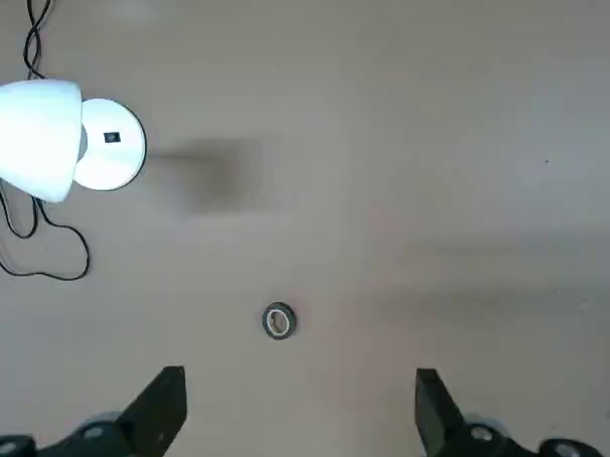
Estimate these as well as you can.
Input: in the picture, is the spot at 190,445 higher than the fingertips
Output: No.
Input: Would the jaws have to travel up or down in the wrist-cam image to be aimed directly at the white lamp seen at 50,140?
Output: Up.
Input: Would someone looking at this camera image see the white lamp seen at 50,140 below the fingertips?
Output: No.
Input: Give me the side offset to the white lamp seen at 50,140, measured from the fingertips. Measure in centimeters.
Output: 22.3 cm left.
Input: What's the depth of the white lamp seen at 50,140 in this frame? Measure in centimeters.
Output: 32.4 cm.
